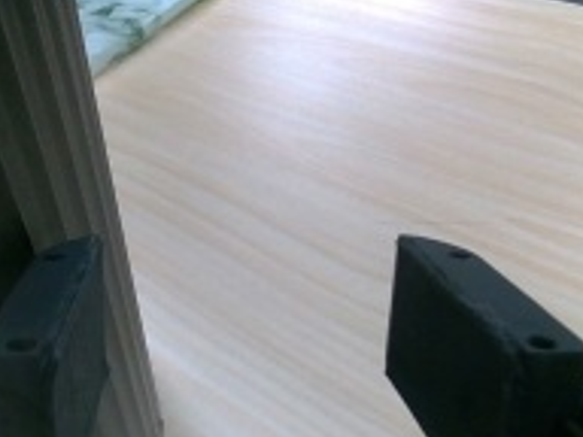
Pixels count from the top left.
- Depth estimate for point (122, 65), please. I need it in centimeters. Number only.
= 37.4
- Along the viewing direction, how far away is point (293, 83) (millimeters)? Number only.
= 355
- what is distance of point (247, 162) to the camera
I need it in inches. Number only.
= 12.3
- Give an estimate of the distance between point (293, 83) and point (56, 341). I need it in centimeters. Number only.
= 30.0
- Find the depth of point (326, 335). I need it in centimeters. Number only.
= 24.6
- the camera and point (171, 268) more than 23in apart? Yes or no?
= no
